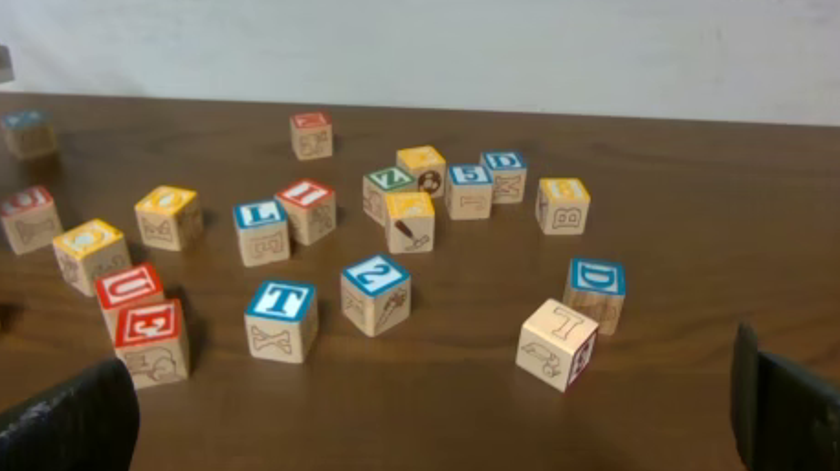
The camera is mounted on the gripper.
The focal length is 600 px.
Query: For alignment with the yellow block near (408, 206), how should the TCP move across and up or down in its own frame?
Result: 0.6 inches to the left, 4.0 inches down
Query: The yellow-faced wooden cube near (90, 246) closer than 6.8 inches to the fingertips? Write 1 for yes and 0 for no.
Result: 0
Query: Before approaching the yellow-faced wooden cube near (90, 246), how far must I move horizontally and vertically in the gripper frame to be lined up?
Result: 7.9 inches to the left, 3.9 inches down
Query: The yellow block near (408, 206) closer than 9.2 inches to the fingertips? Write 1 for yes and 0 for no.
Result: 0
